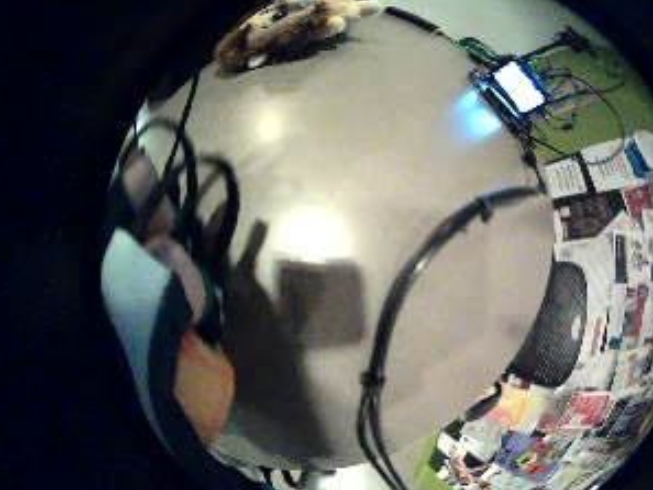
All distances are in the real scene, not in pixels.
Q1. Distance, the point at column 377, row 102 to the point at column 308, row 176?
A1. The real-world distance between the point at column 377, row 102 and the point at column 308, row 176 is approximately 7.4 centimeters.

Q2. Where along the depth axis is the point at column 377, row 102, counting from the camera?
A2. The distance from the camera to the point at column 377, row 102 comes out to 8.3 centimeters.

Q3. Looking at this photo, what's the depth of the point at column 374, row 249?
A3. The point at column 374, row 249 appears at a camera distance of 6.8 centimeters.

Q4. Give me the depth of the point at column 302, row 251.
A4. The point at column 302, row 251 has a depth from the camera of 6.7 centimeters.

